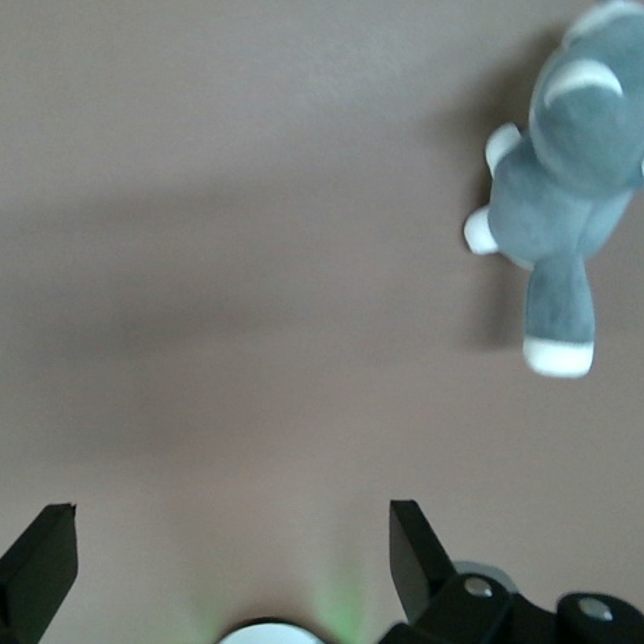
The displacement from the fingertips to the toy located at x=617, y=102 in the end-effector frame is 8.9 inches to the right, 6.7 inches up and 6.9 inches forward.
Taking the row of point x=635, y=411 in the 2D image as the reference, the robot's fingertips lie below it.
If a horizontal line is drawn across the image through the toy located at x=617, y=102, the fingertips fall below it.
